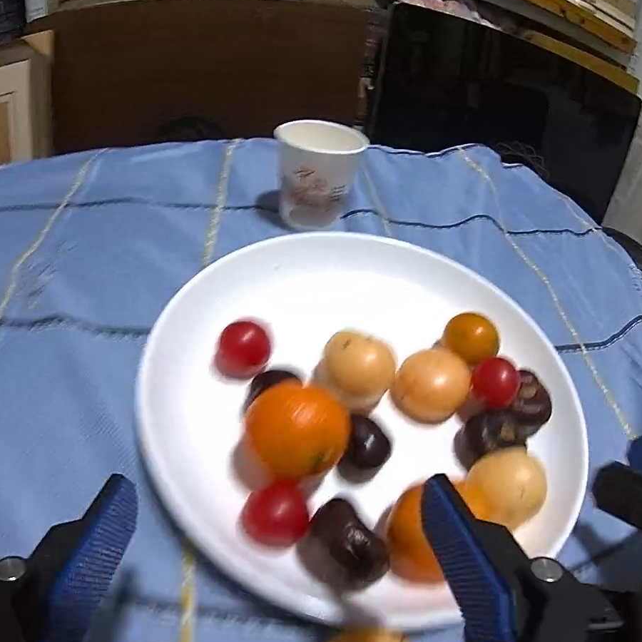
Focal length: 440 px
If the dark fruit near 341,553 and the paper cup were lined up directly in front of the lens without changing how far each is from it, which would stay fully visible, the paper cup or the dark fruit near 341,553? The dark fruit
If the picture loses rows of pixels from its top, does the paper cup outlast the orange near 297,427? No
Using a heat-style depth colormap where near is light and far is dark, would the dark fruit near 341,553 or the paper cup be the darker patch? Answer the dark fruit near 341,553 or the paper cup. The paper cup
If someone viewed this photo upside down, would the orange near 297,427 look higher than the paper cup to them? Yes
